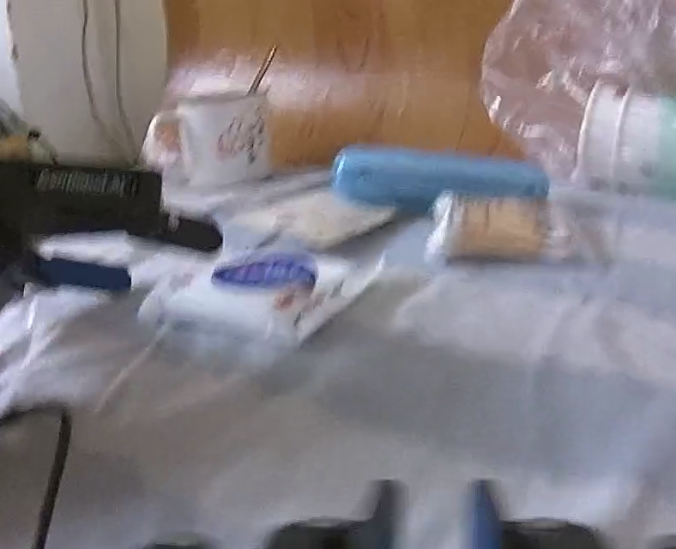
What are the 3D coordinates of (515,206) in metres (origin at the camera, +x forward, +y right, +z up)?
(0.357, 0.101, 0.040)

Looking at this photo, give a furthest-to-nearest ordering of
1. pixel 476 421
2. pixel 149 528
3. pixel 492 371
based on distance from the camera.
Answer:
pixel 492 371 > pixel 476 421 > pixel 149 528

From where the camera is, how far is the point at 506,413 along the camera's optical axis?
216 mm

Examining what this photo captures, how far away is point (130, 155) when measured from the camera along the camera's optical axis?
871mm

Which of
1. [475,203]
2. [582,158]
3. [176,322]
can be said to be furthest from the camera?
[582,158]

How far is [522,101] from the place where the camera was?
18.54 inches

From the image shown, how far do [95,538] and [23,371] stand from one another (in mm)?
141

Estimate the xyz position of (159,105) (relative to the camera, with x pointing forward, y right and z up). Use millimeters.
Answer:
(800, -238, 223)

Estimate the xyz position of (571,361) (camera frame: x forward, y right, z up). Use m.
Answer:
(0.239, 0.092, -0.034)

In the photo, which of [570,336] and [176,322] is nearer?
[570,336]

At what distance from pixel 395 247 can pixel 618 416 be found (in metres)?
0.197

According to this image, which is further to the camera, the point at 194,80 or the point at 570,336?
the point at 194,80

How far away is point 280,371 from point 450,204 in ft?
0.485

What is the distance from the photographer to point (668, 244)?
0.340 metres

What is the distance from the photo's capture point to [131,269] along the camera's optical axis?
39.8 cm

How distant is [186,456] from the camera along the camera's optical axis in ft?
0.733

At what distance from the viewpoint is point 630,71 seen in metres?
0.441

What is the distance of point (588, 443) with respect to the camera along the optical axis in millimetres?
194

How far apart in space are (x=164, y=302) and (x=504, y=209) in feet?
0.633

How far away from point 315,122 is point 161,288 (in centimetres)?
38.5

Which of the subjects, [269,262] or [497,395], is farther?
[269,262]

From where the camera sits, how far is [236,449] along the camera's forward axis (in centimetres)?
22.3
